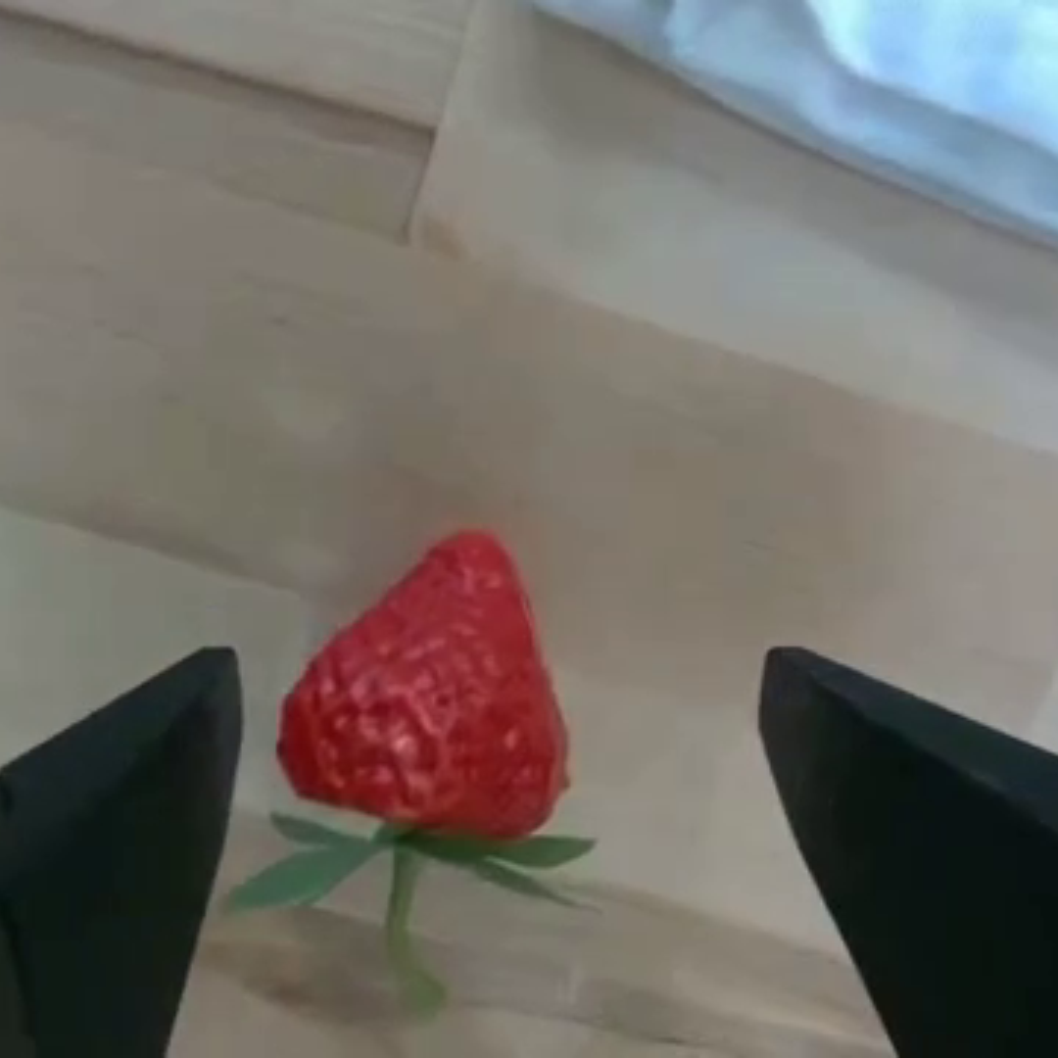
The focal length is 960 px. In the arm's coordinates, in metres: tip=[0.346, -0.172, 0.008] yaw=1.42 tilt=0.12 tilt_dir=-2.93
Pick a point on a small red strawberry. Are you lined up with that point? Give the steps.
Small red strawberry: pixel (424, 692)
Going straight down, the gripper lands at: (528, 690)
Error right in the picture ≈ -0.011 m
Error up in the picture ≈ 0.005 m
Picture right, in the arm's axes = (cos(yaw), sin(yaw)) = (cos(1.42), sin(1.42)) = (0.150, 0.989)
Picture up, in the arm's axes = (-sin(yaw), cos(yaw)) = (-0.989, 0.150)
Move = error right · picture right + error up · picture up = -0.011 · (0.150, 0.989) + 0.005 · (-0.989, 0.150) = (-0.007, -0.010) m
New position = tip + move = (0.346, -0.172) + (-0.007, -0.010) = (0.339, -0.182) m
Length of the move = √((-0.007)² + (-0.010)²) = 0.012 m
Lined up (within 0.02 m)? 0.012 < 0.02, so yes
